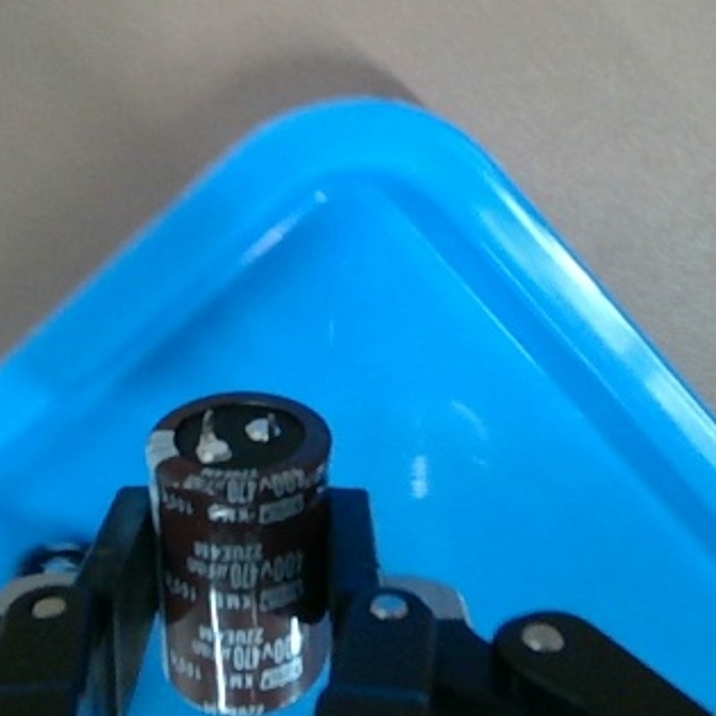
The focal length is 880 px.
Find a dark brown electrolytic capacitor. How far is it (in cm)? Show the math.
Position in the image: (235, 533)
Opposite edges: (157, 555), (328, 555)
Span in pixels = 328 - 157 = 171 px
Actual span ≈ 2.7 cm
Depth = focal length · actual span / span in pixels = 880 · 2.7 / 171 = 13.9 cm
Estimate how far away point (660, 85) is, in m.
0.20
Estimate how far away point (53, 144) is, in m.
0.21
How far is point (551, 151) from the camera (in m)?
0.21
